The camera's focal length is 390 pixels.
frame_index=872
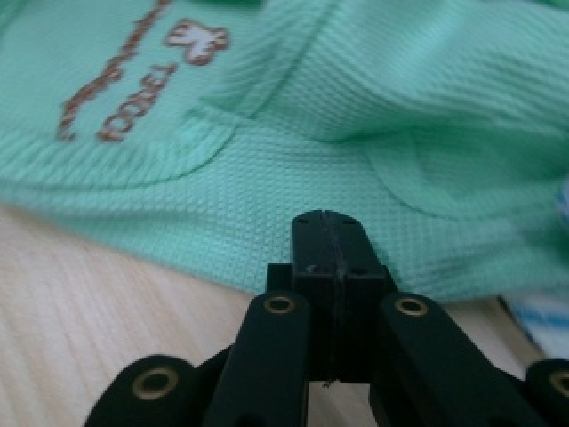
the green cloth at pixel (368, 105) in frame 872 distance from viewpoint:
0.093 metres
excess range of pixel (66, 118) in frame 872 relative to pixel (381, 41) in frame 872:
0.035 metres
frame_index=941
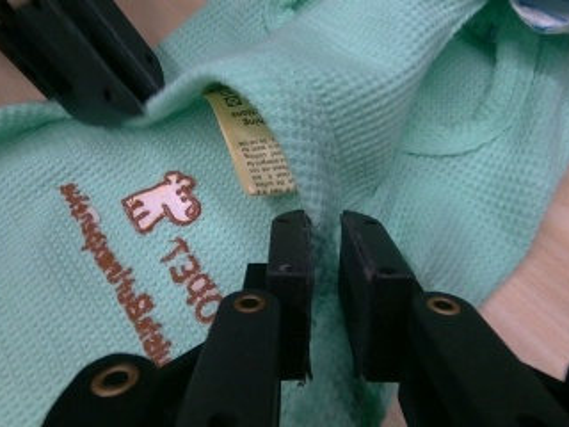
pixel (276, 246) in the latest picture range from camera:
0.078 metres
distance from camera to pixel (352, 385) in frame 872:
0.082 metres
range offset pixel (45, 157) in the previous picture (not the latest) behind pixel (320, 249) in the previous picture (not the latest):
0.029 metres
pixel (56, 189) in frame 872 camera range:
0.106 metres
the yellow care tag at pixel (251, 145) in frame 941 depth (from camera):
0.095 metres
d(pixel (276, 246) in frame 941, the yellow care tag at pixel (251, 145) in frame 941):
0.030 metres
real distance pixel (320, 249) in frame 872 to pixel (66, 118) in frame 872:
0.099 metres
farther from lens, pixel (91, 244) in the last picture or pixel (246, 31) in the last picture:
pixel (246, 31) in the last picture
